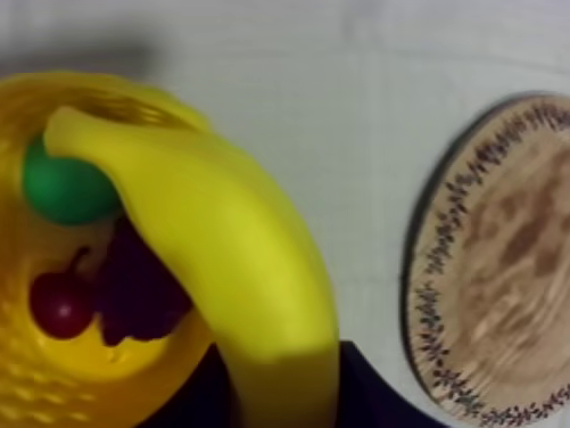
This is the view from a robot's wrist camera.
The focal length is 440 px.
**Question:** I'd like the distance from the camera to the spot at pixel (427, 386).
**Answer:** 34.2 cm

**Question:** Is the spot at pixel (56, 35) or the spot at pixel (436, 138) the nearer one?
**Answer:** the spot at pixel (56, 35)

**Question:** Which is closer: the spot at pixel (18, 84), the spot at pixel (340, 214)?
**Answer:** the spot at pixel (18, 84)

